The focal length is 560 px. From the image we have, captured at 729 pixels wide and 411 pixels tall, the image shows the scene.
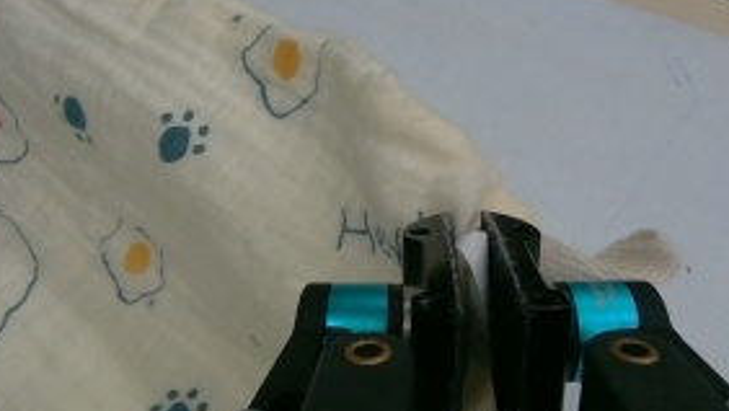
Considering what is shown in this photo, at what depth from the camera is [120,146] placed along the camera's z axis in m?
0.171

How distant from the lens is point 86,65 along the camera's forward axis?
0.172m

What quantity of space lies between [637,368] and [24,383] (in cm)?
17.0

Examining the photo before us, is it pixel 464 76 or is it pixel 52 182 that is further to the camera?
pixel 464 76

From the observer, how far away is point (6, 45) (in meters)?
0.188

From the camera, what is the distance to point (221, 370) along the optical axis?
0.507 feet

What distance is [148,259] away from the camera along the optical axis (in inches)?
6.98

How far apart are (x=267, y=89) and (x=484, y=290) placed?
8.2cm

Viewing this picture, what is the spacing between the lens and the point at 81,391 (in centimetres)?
16.3

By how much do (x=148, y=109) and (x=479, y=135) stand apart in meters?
0.120

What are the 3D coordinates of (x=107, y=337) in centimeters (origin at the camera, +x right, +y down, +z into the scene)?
(-7.7, 4.0, 17.2)

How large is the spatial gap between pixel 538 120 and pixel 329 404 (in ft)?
0.611

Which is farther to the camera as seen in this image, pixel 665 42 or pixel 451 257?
pixel 665 42

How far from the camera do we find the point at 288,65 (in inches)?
5.67

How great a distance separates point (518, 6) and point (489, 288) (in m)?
0.224

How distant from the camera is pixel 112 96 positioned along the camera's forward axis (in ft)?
0.547

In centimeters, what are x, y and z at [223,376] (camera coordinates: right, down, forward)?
(-3.8, 4.6, 15.3)

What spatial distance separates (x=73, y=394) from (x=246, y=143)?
0.089 metres

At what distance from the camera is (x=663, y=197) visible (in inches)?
7.46

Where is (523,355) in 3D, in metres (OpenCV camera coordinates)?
(0.022, 0.021, 0.075)

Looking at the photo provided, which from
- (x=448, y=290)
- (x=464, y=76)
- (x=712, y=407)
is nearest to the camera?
(x=712, y=407)

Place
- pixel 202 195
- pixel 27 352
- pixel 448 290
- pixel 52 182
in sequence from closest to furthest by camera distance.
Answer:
1. pixel 448 290
2. pixel 202 195
3. pixel 27 352
4. pixel 52 182

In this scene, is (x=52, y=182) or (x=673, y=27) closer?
(x=52, y=182)
